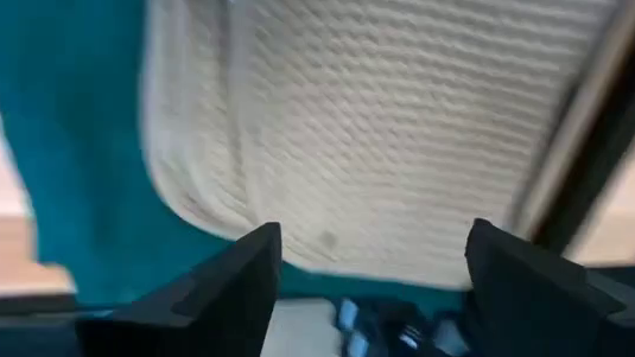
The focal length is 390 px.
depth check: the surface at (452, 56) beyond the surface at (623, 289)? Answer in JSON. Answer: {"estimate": true}
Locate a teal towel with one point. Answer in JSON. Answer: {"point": [81, 138]}
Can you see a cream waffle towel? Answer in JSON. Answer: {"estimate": true}
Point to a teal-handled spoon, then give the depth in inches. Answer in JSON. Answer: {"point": null, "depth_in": null}
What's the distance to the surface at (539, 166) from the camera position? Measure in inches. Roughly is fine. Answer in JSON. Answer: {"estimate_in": 8}
